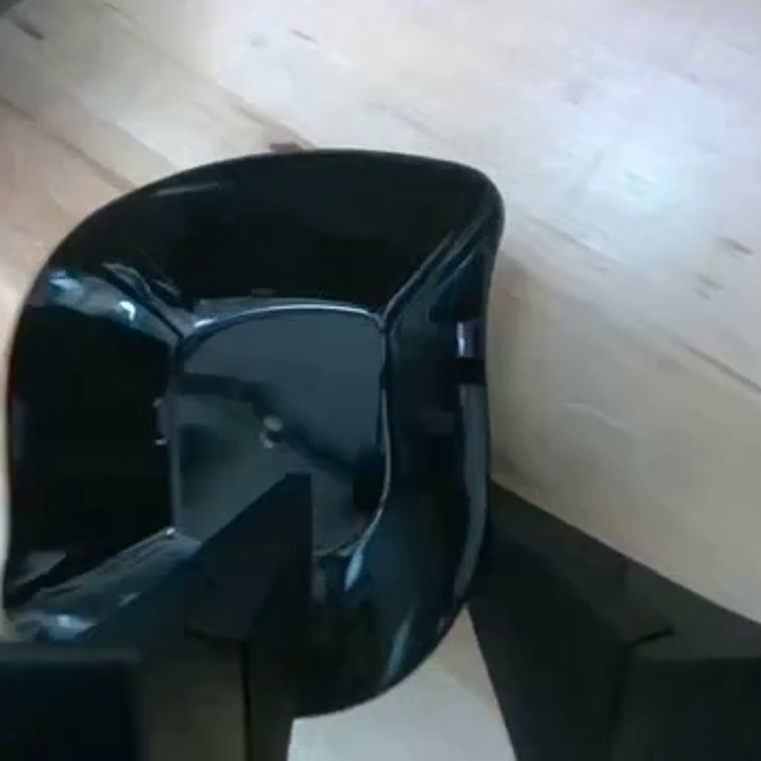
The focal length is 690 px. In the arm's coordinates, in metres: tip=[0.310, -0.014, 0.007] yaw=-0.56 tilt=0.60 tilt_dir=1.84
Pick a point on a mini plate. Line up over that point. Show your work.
Mini plate: pixel (256, 421)
Spot straight below the gripper: (384, 500)
Gap right in the picture ≈ -0.013 m
Gap up in the picture ≈ 0.012 m
Picture right, in the arm's axes = (cos(yaw), sin(yaw)) = (cos(-0.56), sin(-0.56)) = (0.847, -0.531)
Picture up, in the arm's axes = (-sin(yaw), cos(yaw)) = (0.531, 0.847)
Move = gap right * picture right + gap up * picture up = -0.013 * (0.847, -0.531) + 0.012 * (0.531, 0.847) = (-0.005, 0.017) m
Target = tip + move = (0.310, -0.014) + (-0.005, 0.017) = (0.305, 0.003) m
Distance to move = sqrt((-0.005)^2 + 0.017^2) = 0.018 m
Lined up before moving (within 0.02 m)? 0.018 < 0.02, so yes
